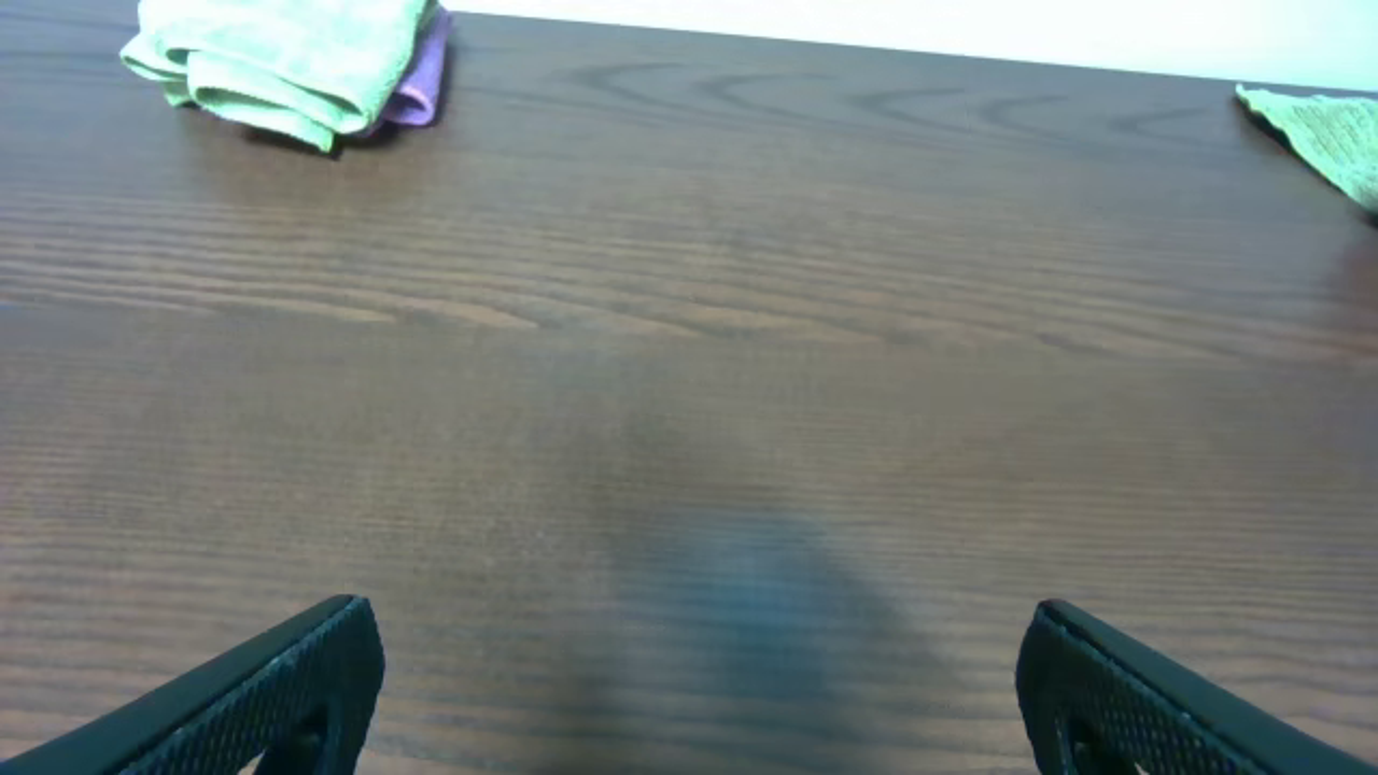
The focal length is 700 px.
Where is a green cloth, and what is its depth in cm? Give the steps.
Pixel: (289, 65)
Edges: (138, 75), (401, 75)
Size in the image = 401 - 138 = 263 px
Real size ≈ 13.1 cm
Depth = focal length · real size / size in the image = 700 · 13.1 / 263 = 34.9 cm
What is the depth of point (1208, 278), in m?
0.390
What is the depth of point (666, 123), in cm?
44.7
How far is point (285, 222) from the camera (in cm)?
34.4
